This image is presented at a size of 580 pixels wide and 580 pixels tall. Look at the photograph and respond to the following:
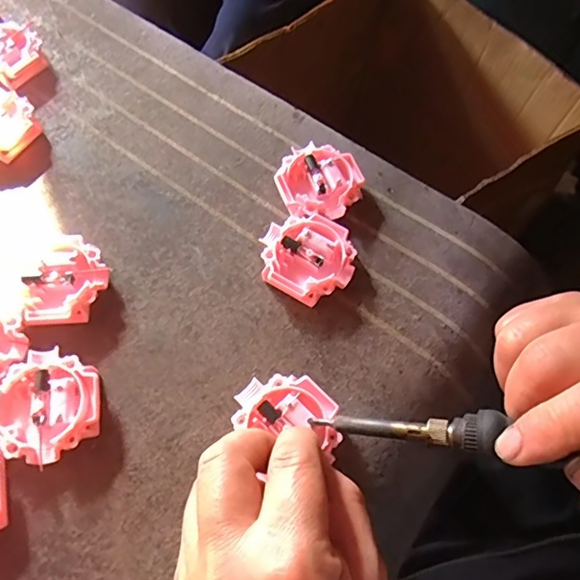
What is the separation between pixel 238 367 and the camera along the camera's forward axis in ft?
0.885

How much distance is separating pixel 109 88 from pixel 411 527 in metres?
0.346

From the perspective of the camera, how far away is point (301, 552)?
166 mm

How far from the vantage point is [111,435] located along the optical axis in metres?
0.252

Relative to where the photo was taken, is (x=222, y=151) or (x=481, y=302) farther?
(x=222, y=151)

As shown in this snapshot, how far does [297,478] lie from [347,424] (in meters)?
0.053

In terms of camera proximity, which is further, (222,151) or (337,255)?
(222,151)

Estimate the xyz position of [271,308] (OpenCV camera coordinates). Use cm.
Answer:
(-1.1, 1.1, 28.4)

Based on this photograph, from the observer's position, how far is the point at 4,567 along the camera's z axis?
0.227 metres

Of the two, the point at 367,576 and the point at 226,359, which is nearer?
the point at 367,576

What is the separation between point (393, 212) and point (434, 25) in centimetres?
54.1

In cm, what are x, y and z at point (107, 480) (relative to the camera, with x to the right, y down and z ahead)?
(-9.0, 9.4, 24.4)

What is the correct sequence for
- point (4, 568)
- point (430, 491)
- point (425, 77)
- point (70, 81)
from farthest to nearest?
point (425, 77)
point (70, 81)
point (430, 491)
point (4, 568)

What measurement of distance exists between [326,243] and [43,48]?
0.270m

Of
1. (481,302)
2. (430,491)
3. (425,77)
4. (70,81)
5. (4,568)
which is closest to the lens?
(4,568)

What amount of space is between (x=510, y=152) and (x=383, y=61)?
0.253 m

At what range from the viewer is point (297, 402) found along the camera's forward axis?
9.76 inches

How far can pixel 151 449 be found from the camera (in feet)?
0.820

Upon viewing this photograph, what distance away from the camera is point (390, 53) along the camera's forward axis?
79.2 centimetres

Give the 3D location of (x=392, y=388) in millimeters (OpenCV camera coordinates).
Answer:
(55, 53, 266)

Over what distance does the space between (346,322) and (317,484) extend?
11.2 centimetres

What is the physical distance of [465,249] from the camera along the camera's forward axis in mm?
303

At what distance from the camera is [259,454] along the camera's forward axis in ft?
0.679
